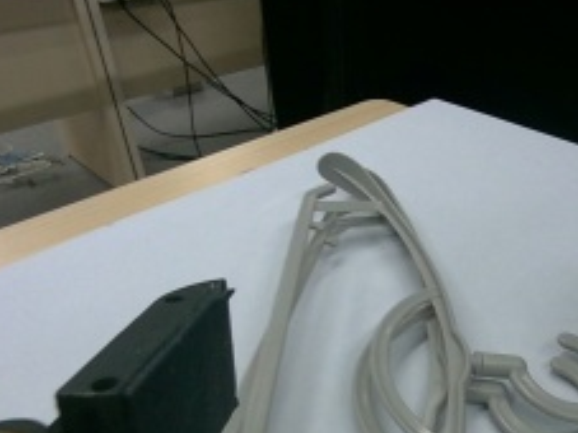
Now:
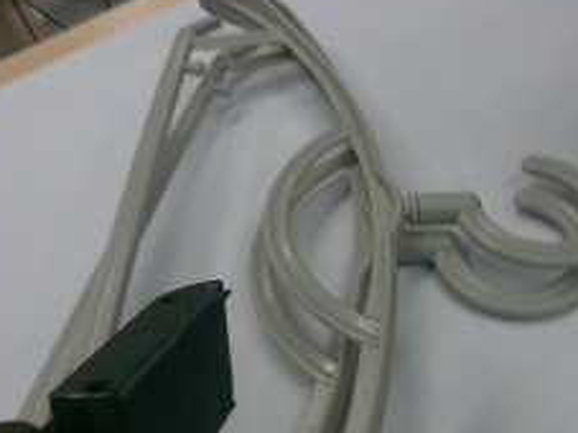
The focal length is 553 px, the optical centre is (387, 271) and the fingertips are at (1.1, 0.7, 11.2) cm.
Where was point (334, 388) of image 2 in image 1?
out of view
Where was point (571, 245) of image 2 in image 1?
out of view
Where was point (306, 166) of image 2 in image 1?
[403, 315]
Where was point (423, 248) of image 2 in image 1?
[482, 392]
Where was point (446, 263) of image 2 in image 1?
[497, 406]
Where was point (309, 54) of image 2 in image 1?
[400, 224]
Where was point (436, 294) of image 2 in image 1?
[487, 427]
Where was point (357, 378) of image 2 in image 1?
out of view
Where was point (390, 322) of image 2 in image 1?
out of view
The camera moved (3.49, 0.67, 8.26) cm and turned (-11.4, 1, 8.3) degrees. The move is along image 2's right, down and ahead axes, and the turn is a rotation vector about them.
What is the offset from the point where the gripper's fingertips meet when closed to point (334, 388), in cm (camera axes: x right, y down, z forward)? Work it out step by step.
Same point in image 1: out of view, so can't triangulate
Depth by eye ≈ 17.5 cm
Right of the camera = (x - centre x) * depth / focal length = (334 - 387) * 17.5 / 553 = -1.7 cm
Down from the camera = (y - centre y) * depth / focal length = (388 - 271) * 17.5 / 553 = 3.7 cm
From the fingertips = (right, down, depth) - fingertips = (-1.7, 3.7, 17.5) - (1.1, 0.7, 11.2) = (-2.8, 3.0, 6.3) cm
Is that point where the fingertips would close? no
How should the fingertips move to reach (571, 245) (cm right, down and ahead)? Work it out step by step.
Same point in image 1: out of view, so can't triangulate
Depth by eye ≈ 20.3 cm
Right of the camera = (x - centre x) * depth / focal length = (571 - 387) * 20.3 / 553 = 6.8 cm
Down from the camera = (y - centre y) * depth / focal length = (245 - 271) * 20.3 / 553 = -1.0 cm
From the fingertips = (right, down, depth) - fingertips = (6.8, -1.0, 20.3) - (1.1, 0.7, 11.2) = (5.7, -1.7, 9.1) cm
Is that point where the fingertips would close? no
